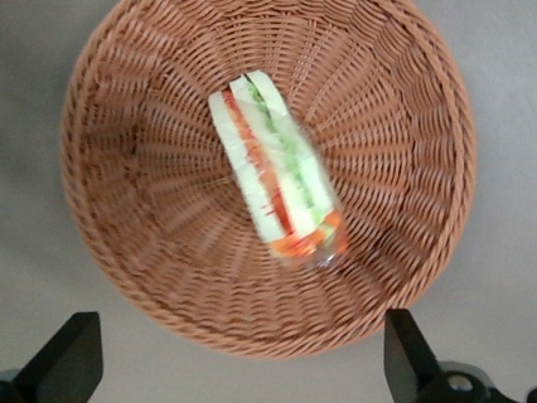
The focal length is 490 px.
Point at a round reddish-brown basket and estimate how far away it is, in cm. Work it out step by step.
Pixel: (366, 73)
Edges: (62, 150), (474, 150)
Apparent size = 474 - 62 = 412 px
Actual size: about 28.8 cm
Depth = focal length * actual size / apparent size = 490 * 28.8 / 412 = 34.3 cm
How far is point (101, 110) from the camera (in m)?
0.35
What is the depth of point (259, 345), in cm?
36.1
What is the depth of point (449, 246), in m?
0.34
